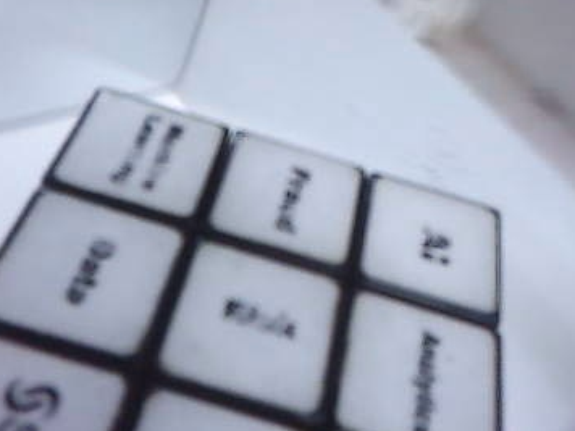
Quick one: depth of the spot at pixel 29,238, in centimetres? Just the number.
8.1
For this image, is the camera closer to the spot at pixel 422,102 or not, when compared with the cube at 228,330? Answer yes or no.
no
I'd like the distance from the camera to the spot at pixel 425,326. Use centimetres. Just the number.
8.4
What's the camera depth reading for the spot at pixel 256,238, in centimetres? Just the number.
8.7
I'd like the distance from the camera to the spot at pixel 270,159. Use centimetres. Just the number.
9.6
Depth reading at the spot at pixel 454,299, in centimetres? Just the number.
8.7
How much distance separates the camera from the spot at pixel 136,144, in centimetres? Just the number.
9.4
